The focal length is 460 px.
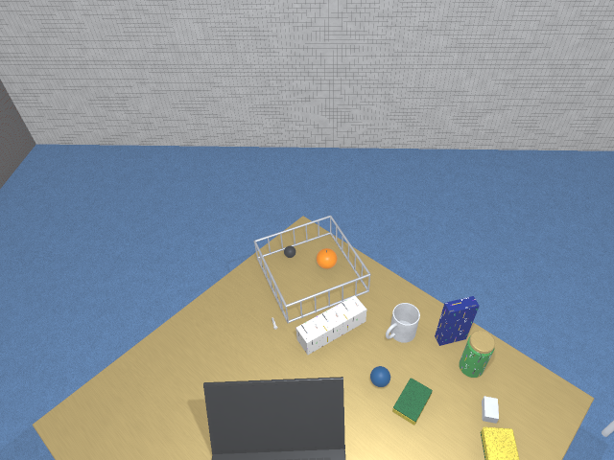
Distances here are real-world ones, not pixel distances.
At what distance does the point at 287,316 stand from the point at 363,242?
1.586 metres

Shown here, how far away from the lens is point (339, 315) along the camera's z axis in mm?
1392

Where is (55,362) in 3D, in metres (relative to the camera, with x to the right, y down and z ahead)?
(-1.320, 0.699, 2.452)

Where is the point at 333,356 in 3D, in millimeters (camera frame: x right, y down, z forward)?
(79, 377, 1375)

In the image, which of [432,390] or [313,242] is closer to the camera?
[432,390]

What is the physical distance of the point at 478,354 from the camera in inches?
48.06

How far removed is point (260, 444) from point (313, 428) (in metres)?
0.141

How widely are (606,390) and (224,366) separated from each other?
1930mm

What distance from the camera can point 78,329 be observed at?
259.0 centimetres

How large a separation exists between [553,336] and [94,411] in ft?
7.238

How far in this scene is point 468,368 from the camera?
4.211 ft

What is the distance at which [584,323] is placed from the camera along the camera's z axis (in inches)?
97.77

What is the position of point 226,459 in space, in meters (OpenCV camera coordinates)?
(-0.202, 0.582, 1.176)

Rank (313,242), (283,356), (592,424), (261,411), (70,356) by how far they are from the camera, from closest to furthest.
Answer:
(261,411) → (283,356) → (313,242) → (592,424) → (70,356)

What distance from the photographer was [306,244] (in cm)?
169.1

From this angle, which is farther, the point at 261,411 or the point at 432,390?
the point at 432,390

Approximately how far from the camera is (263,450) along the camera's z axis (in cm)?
118.3

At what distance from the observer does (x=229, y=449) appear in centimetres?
118.2

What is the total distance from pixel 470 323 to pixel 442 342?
0.104 meters

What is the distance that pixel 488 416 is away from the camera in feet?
3.954

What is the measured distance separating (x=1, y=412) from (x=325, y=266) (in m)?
1.864

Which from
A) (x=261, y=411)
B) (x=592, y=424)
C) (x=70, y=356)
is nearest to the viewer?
(x=261, y=411)

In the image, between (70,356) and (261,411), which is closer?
(261,411)
